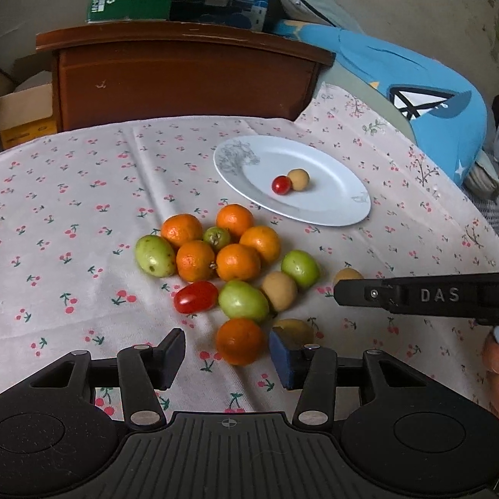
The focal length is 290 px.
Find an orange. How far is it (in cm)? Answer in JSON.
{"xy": [239, 341], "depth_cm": 16.6}
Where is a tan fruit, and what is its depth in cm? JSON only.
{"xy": [299, 179], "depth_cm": 31.1}
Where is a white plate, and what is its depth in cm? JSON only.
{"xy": [337, 200], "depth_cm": 33.1}
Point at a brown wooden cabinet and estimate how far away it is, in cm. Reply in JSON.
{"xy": [184, 81], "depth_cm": 37.5}
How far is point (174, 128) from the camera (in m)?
0.397
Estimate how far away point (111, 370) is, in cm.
8.9
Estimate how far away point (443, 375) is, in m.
0.186
